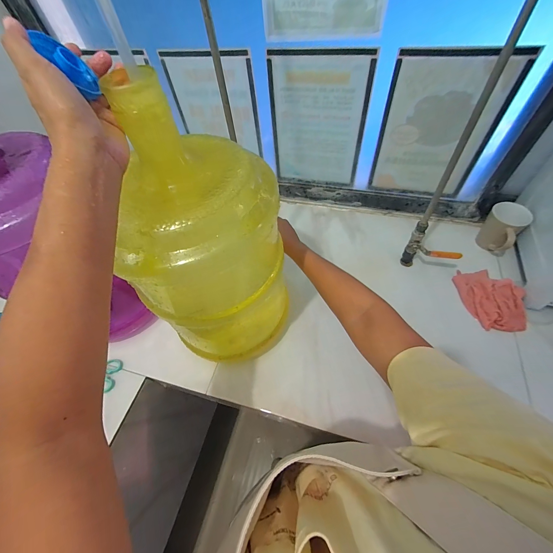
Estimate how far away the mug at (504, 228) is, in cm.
66.7
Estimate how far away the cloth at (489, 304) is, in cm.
60.9
